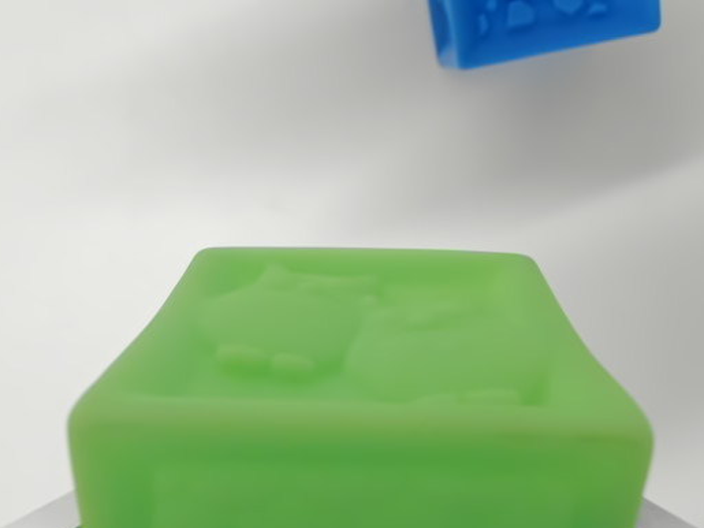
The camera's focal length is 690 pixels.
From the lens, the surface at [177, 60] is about twenty-four centimetres away.
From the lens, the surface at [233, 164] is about twenty-five centimetres away.
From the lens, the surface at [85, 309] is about twenty-seven centimetres away.
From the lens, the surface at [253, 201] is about twenty-five centimetres away.
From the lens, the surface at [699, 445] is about twenty-seven centimetres away.
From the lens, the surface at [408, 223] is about twenty-five centimetres away.
